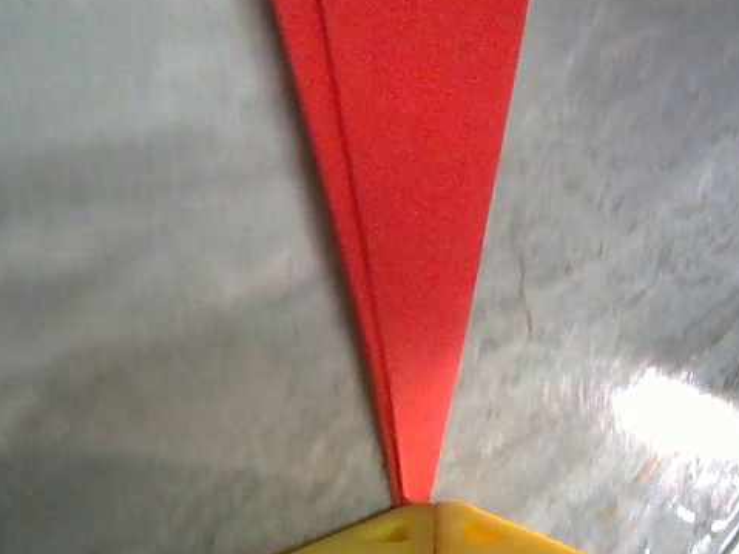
1. I'd like the distance from the camera to the spot at pixel x=550, y=331. A rough figure will do.
About 4 inches
2. Give an estimate of the distance between the spot at pixel x=550, y=331 and the spot at pixel x=542, y=522. A rough figure will do.
About 2 inches
3. Tell me how far into the scene the spot at pixel x=617, y=397 sits, measured from the camera. A rough figure will do.
About 5 inches
